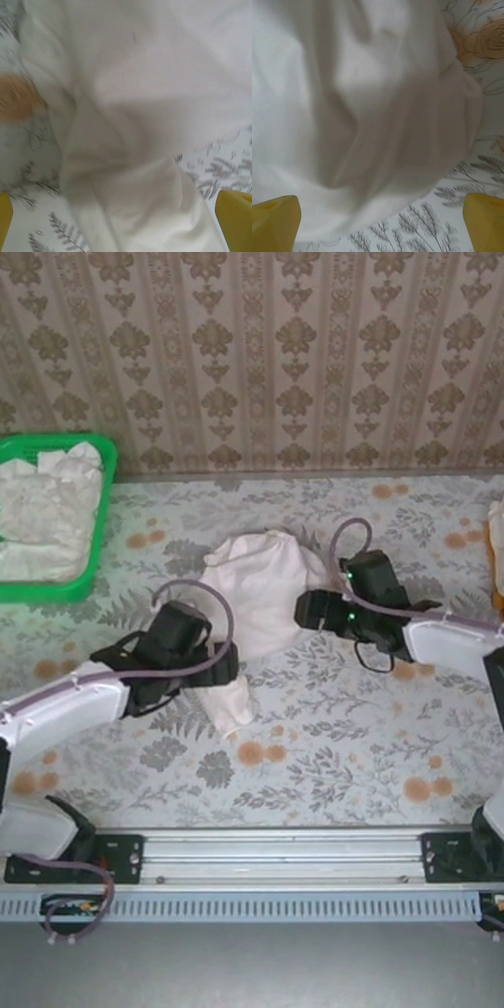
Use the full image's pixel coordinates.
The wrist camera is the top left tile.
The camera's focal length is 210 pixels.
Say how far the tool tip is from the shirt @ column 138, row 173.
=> 0.066 m
